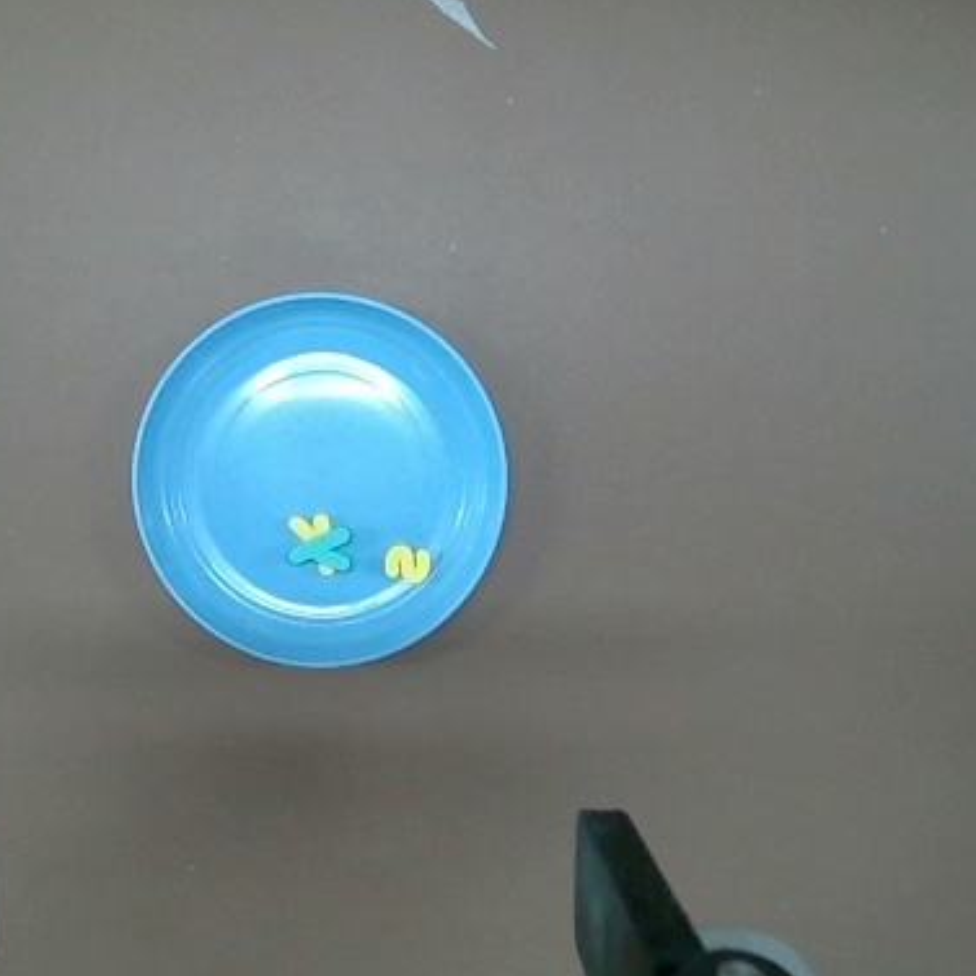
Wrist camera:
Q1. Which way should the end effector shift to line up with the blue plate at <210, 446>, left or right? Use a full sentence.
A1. To grasp the blue plate at <210, 446>, the jaws have to slide left.

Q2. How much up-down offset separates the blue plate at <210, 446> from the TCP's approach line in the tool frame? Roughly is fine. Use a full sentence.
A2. Viewed through the wrist-mounted camera, the blue plate at <210, 446> is displaced vertically from the gripper's boresight by 3 centimeters up.

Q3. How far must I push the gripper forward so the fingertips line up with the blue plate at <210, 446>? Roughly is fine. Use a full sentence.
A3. The fingertips would come level with the blue plate at <210, 446> after a forward move of 38 centimeters.

